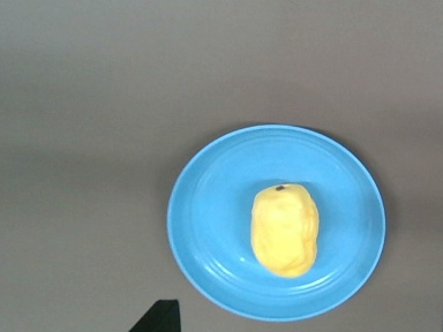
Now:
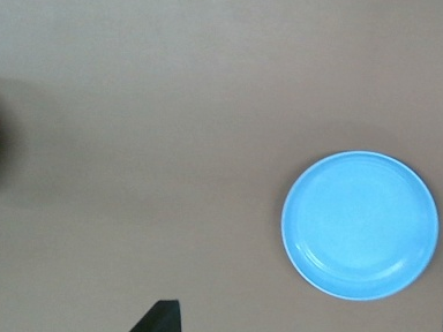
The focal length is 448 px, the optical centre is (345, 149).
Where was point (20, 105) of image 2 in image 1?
out of view
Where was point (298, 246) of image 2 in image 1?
[196, 254]
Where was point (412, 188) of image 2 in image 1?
[352, 169]
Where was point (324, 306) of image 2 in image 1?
[243, 324]
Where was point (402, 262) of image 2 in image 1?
[342, 266]
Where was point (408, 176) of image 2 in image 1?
[347, 154]
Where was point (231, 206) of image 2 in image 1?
[98, 204]
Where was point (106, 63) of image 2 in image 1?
out of view
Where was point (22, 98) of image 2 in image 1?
out of view
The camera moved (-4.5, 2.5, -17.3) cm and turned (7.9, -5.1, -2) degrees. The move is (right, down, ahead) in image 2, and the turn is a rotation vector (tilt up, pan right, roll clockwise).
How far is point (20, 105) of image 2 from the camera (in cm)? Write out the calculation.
Match in image 1: out of view, so can't triangulate
Depth ≈ 59.3 cm
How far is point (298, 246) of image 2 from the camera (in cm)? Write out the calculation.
Match in image 1: (196, 254)
Lens distortion: small
Without the rotation = (196, 254) rotated by (-7.9, 5.1, 2) degrees = (229, 313)
Parallax in x = 229 - 298 = -69 px
Pixels from centre = 229 - 345 = -116 px
Depth = (focal length · move right - pixels from centre · move ahead) / parallax = (448 · (-4.5) - (-116) · (-17.3)) / (-69) = (-2016 - 2006.8) / (-69) = -4022.8 / (-69) = 58.3 cm
